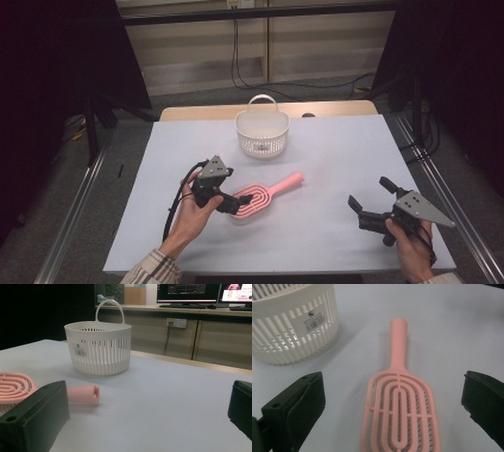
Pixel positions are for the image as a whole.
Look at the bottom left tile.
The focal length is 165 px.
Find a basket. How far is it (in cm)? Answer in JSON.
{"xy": [98, 347], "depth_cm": 33.2}
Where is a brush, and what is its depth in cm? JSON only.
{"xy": [3, 387], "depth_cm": 25.6}
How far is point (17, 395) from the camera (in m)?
0.24
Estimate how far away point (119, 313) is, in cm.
157.7
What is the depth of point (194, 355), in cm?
149.7
